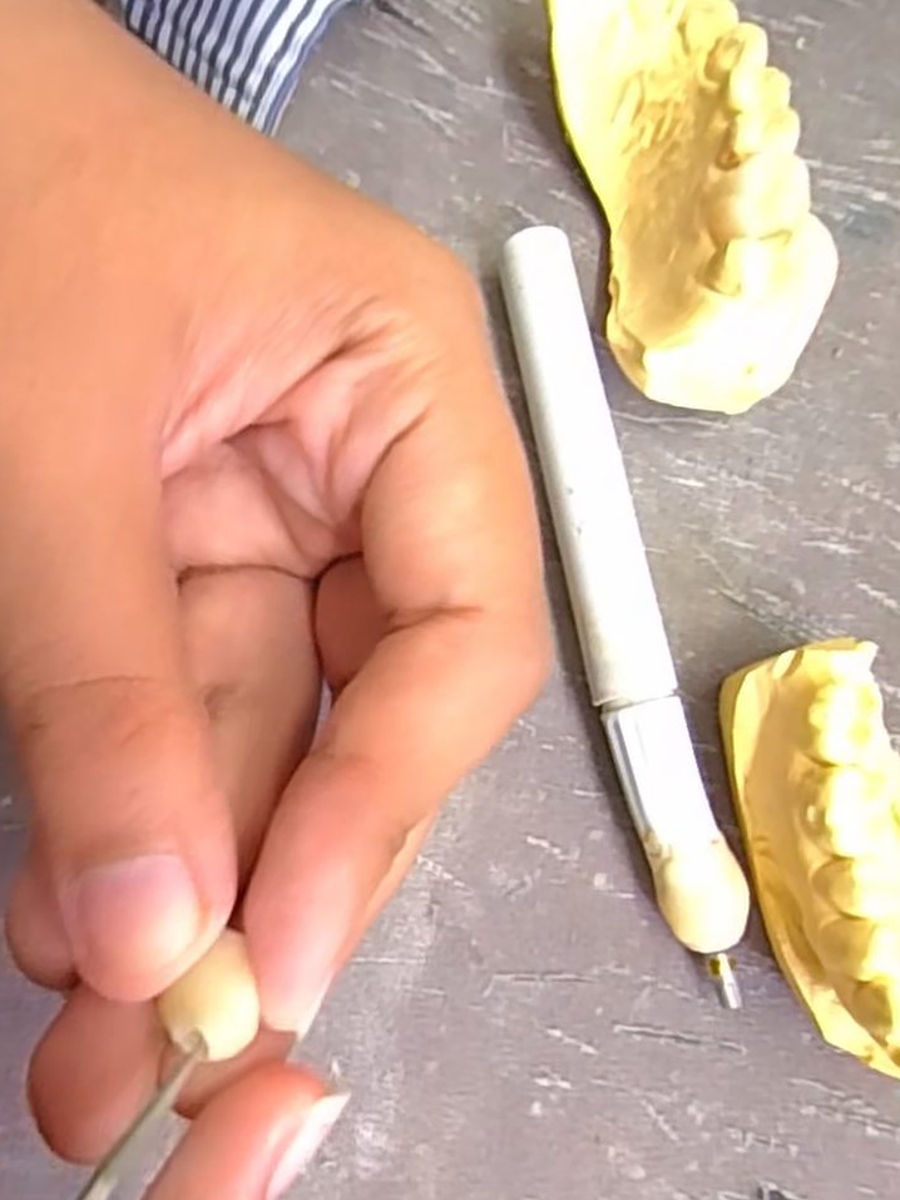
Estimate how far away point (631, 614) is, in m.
0.134
